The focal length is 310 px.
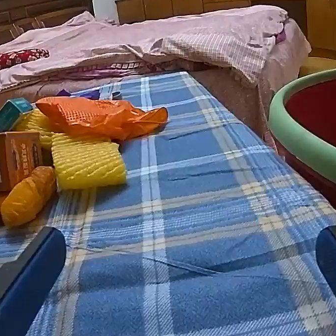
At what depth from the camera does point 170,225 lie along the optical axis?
18.1cm

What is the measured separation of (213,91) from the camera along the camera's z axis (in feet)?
2.831

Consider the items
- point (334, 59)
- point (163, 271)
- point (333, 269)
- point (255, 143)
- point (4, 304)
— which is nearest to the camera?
point (4, 304)

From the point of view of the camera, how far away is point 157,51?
92.0 cm

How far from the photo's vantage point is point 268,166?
21.4cm

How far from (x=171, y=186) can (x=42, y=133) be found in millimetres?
140

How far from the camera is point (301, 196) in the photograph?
0.177 m

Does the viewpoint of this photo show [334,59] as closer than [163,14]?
Yes

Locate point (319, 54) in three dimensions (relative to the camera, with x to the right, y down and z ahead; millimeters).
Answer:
(1503, -1113, 2615)

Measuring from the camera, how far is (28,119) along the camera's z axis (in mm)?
278

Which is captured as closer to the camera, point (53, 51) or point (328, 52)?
point (53, 51)

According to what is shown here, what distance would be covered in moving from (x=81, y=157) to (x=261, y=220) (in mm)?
139

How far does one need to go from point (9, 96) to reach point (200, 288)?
147.1 centimetres

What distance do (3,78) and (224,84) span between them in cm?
119.1

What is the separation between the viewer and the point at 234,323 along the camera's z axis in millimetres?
117

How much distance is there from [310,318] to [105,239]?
122 millimetres

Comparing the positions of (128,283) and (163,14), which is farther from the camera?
(163,14)

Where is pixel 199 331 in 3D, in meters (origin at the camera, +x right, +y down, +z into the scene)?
(0.013, 0.070, 0.118)

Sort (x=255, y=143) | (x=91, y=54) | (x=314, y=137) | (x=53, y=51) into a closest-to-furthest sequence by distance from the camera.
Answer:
1. (x=314, y=137)
2. (x=255, y=143)
3. (x=91, y=54)
4. (x=53, y=51)

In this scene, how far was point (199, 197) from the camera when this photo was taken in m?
0.201

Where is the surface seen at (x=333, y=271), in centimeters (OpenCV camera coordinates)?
(5.6, 3.7, 9.0)

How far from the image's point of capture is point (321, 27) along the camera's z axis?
244.8 cm

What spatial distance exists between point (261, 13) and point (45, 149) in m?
1.702
